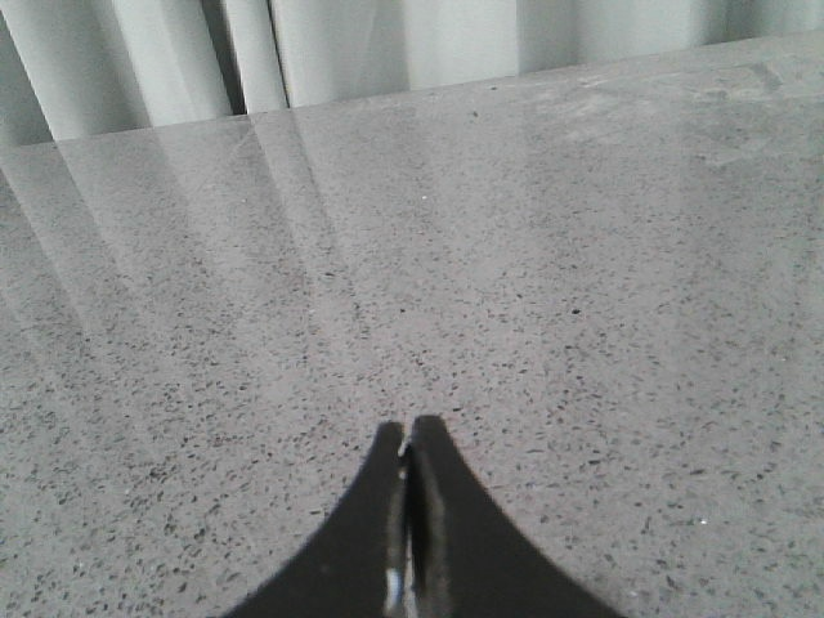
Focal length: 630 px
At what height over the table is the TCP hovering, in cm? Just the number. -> 6.3
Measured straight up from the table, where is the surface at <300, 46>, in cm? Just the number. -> 5.6
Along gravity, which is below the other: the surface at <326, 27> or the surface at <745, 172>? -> surface at <745, 172>
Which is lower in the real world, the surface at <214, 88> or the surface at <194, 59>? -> surface at <214, 88>
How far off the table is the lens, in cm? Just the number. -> 14.9
